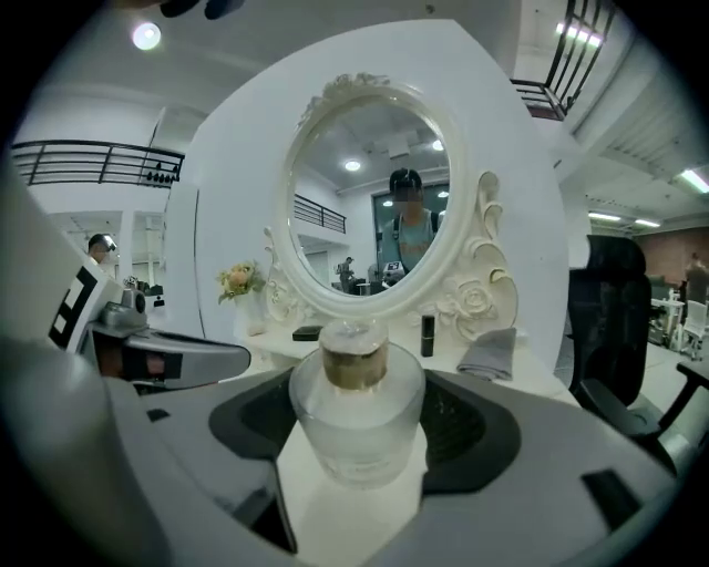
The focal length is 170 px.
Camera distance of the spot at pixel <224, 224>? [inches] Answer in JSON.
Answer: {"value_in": 27.9}
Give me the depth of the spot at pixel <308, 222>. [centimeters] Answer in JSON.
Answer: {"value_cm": 47.0}
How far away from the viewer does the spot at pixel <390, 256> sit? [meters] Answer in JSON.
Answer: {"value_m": 0.372}
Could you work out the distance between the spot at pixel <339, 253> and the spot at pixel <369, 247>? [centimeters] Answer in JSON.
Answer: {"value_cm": 8.5}
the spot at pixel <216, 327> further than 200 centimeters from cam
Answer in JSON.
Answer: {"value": false}
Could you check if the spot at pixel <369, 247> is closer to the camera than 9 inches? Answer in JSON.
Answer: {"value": false}
